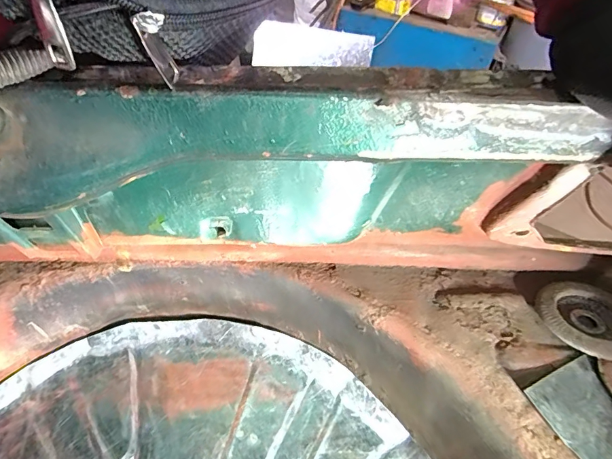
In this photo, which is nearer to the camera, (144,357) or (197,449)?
(197,449)

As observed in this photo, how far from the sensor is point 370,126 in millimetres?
203

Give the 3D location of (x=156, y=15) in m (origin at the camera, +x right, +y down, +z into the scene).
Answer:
(-0.059, -0.085, 0.160)

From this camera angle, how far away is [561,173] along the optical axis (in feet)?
1.020

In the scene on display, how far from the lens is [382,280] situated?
433 millimetres

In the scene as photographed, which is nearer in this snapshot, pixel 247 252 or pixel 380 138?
pixel 380 138

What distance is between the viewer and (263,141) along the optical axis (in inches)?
8.03

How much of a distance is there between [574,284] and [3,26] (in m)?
0.497

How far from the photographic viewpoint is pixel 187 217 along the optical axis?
13.50 inches

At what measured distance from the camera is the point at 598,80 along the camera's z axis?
7.41 inches

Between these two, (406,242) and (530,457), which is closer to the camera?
(530,457)

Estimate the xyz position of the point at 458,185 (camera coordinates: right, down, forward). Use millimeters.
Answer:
(123, -36, 349)

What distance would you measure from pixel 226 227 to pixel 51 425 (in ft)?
0.945

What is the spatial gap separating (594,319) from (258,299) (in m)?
0.327

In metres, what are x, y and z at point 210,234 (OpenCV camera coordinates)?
(-0.086, 0.005, 0.363)

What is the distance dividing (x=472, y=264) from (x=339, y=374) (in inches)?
7.32

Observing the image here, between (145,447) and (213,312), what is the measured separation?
15.8 centimetres

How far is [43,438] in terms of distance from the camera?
1.318ft

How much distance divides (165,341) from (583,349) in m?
0.413

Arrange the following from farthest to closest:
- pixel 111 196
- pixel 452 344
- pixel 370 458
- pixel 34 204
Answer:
pixel 370 458 > pixel 452 344 > pixel 111 196 > pixel 34 204

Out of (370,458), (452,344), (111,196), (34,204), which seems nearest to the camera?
(34,204)

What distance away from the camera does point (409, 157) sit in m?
0.218

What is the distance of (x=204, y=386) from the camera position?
1.483ft
